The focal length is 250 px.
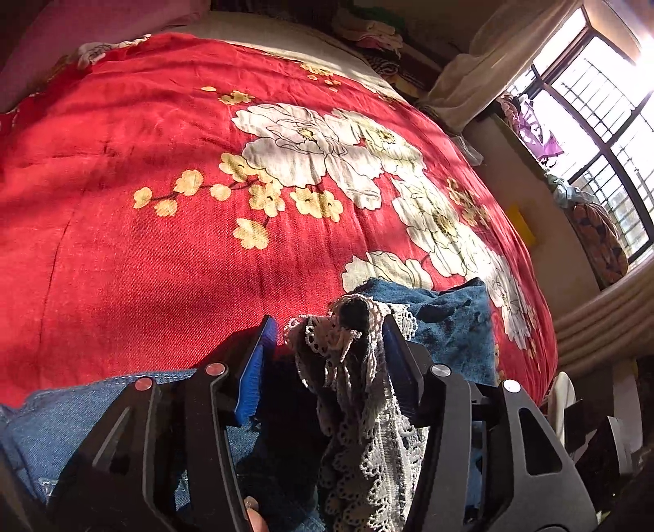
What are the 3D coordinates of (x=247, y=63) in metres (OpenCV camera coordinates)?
(-0.123, -0.308, 0.289)

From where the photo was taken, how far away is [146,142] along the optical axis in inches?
5.38

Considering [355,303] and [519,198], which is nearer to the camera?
[355,303]

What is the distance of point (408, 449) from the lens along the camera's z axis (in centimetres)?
8.4

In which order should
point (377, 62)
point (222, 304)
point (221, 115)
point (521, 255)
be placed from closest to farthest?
point (222, 304) < point (221, 115) < point (521, 255) < point (377, 62)

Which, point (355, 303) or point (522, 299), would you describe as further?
point (522, 299)

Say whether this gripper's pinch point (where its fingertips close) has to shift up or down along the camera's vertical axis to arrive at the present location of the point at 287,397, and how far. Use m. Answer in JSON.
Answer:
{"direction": "down", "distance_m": 0.026}

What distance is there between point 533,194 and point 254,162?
5.704 feet

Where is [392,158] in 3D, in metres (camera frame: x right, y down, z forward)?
(0.088, -0.136, 0.306)

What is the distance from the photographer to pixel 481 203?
397 mm

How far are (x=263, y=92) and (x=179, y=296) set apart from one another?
27.3 centimetres

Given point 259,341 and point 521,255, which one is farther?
point 521,255

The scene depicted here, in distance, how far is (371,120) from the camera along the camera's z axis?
35.6 cm

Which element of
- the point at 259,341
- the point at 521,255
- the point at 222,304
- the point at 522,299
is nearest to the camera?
the point at 259,341

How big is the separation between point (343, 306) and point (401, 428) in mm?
60

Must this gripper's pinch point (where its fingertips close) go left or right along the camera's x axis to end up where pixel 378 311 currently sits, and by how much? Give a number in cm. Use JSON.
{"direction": "right", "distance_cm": 2.1}

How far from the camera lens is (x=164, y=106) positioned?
161 millimetres

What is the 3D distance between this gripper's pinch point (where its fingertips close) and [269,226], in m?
0.07

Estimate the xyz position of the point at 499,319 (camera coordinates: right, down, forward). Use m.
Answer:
(0.198, 0.066, 0.233)

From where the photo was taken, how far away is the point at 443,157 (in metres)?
0.43

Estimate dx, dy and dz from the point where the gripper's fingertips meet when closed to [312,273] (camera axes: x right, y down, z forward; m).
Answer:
(-0.008, -0.027, 0.024)

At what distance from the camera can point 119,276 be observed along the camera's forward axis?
0.10 m

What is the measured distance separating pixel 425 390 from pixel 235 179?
0.550 ft

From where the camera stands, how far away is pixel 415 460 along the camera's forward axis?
85 mm

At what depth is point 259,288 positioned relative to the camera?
0.442 feet

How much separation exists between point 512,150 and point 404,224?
1.75 meters
